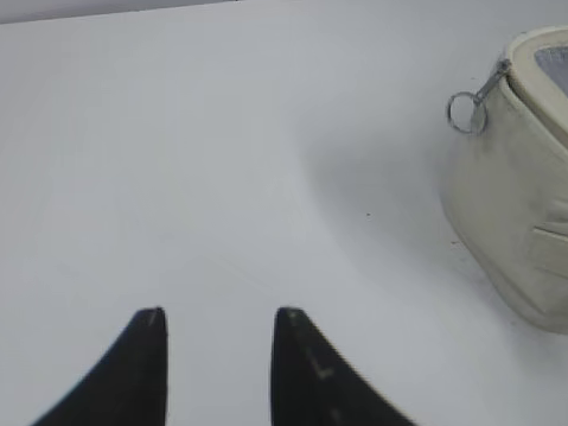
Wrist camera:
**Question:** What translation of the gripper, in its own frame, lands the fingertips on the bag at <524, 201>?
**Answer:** Right 186 mm, down 54 mm, forward 227 mm.

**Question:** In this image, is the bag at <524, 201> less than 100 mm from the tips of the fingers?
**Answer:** No.

